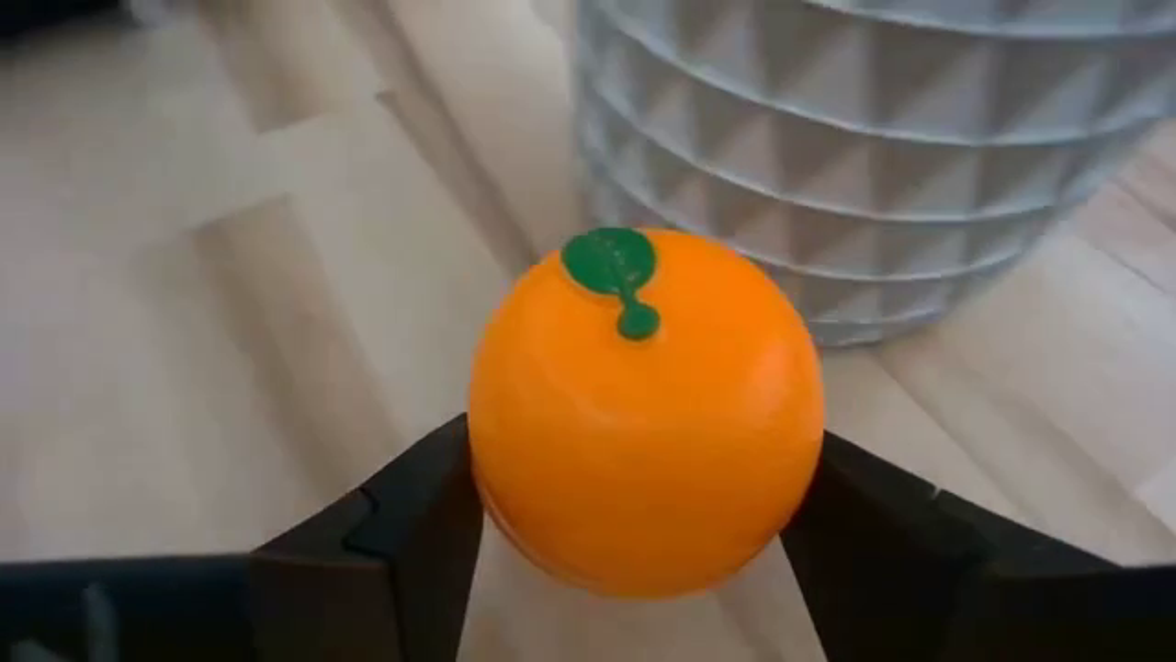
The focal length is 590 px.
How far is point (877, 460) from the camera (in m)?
0.08
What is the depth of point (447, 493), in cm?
7.3
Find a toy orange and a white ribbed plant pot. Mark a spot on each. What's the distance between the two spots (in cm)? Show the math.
Toy orange: at (647, 410), depth ≈ 7.0 cm
White ribbed plant pot: at (871, 136), depth ≈ 9.5 cm
Gap across the image ≈ 5.7 cm
Depth gap = 9.5 - 7.0 = 2.5 cm
Straight-line distance = √(gap across the image² + depth gap²) = √(5.7² + 2.5²) = 6.2 cm
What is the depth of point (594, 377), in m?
0.07
